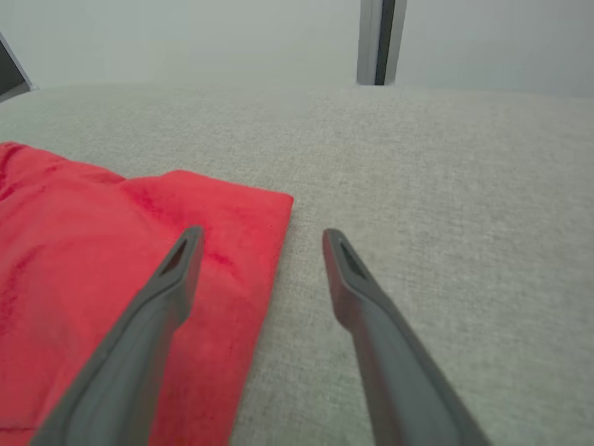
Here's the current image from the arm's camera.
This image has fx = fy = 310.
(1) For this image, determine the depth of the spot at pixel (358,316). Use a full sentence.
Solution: In this image, the depth of the spot at pixel (358,316) is roughly 7.9 cm.
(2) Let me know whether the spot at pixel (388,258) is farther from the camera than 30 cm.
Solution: no
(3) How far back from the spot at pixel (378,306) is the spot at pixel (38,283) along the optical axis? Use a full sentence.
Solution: The range offset of the spot at pixel (38,283) beyond the spot at pixel (378,306) is 3.3 cm.
